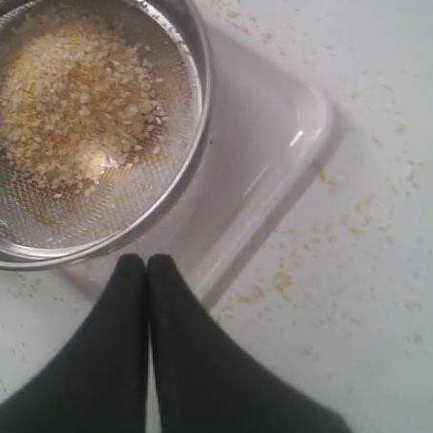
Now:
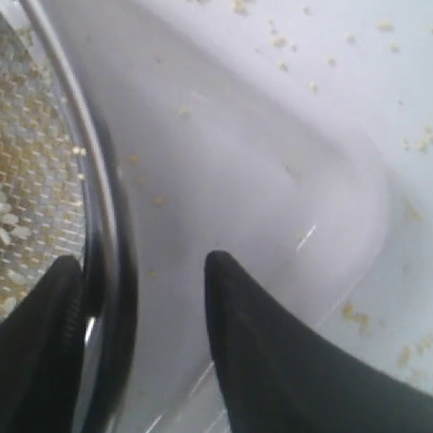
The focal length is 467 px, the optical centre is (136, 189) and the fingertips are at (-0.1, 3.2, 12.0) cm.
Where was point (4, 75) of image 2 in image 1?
[168, 63]
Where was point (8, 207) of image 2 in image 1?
[162, 108]
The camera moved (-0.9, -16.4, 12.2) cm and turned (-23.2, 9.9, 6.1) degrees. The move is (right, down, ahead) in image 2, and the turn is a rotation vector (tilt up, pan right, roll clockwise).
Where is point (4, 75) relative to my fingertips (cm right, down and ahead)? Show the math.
Same point in image 1: (168, 63)
Lens distortion: small
With the camera's turn undone = (168, 63) rotated by (23.2, -9.9, -6.1) degrees = (55, -180)
Parallax in y = -180 − 75 = -255 px
Pixels from centre = -180 − 189 = -369 px
Depth = (focal length × move down − pixels from centre × move ahead) / parallax = (467 × (-16.4) − (-369) × 12.2) / (-255) = (-7658.8 − (-4501.8)) / (-255) = -3157 / (-255) = 12.4 cm
Right of the camera = (x − centre x) × depth / focal length = (4 − 136) × 12.4 / 467 = -3.5 cm
Down from the camera = (y − centre y) × depth / focal length = (75 − 189) × 12.4 / 467 = -3.0 cm
From the fingertips = (right, down, depth) − fingertips = (-3.5, -3.0, 12.4) − (-0.1, 3.2, 12.0) = (-3.4, -6.2, 0.4) cm
Between the fingers? no
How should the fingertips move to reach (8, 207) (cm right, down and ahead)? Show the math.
Same point in image 1: (162, 108)
Lens distortion: small
With the camera's turn undone = (162, 108) rotated by (23.2, -9.9, -6.1) degrees = (55, -115)
Parallax in y = -115 − 207 = -322 px
Pixels from centre = -115 − 189 = -304 px
Depth = (focal length × move down − pixels from centre × move ahead) / parallax = (467 × (-16.4) − (-304) × 12.2) / (-322) = (-7658.8 − (-3708.8)) / (-322) = -3950 / (-322) = 12.3 cm
Right of the camera = (x − centre x) × depth / focal length = (8 − 136) × 12.3 / 467 = -3.4 cm
Down from the camera = (y − centre y) × depth / focal length = (207 − 189) × 12.3 / 467 = 0.5 cm
From the fingertips = (right, down, depth) − fingertips = (-3.4, 0.5, 12.3) − (-0.1, 3.2, 12.0) = (-3.3, -2.7, 0.3) cm
Between the fingers? no
